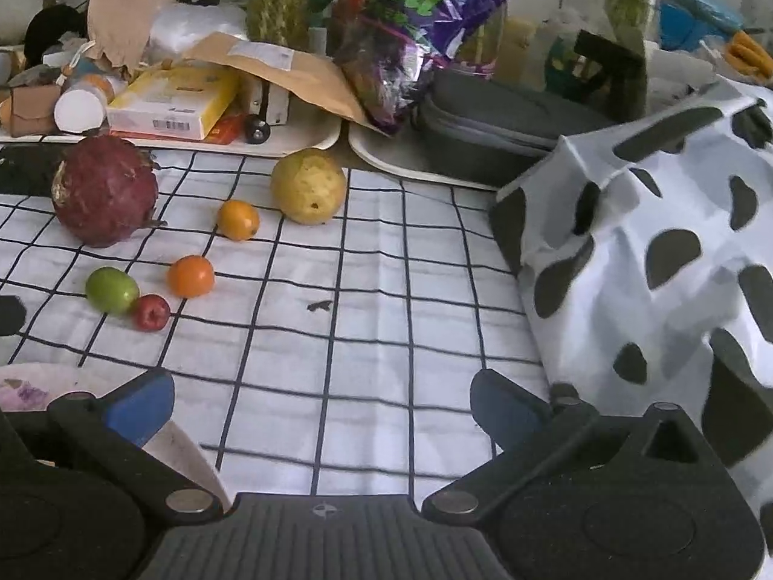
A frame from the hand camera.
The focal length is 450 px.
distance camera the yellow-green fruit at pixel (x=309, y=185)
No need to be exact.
It's about 30 cm away.
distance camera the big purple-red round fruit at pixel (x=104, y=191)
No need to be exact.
It's about 26 cm away.
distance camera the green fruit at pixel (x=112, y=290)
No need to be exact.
It's about 25 cm away.
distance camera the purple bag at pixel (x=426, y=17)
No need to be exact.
It's about 37 cm away.
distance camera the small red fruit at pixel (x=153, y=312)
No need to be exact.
It's about 25 cm away.
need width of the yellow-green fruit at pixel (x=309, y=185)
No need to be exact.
I'd estimate 5 cm.
